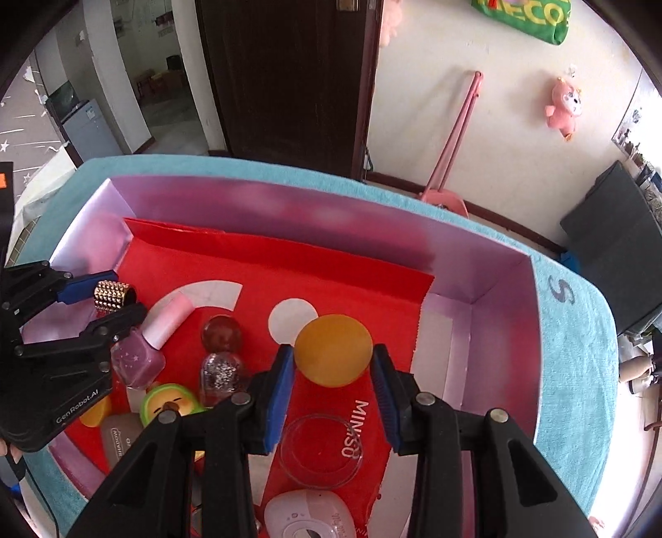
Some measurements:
Question: Estimate, in the real 3D scene, the distance from point <313, 121> to point <368, 71>.
a. 29.7 cm
b. 14.1 cm
Answer: a

Question: Report the depth value at point <364, 133>.
a. 39.1 cm
b. 71.6 cm
Answer: b

Question: Say the depth of point <368, 71>.
a. 50.9 cm
b. 147.5 cm
c. 72.6 cm
d. 103.5 cm
Answer: a

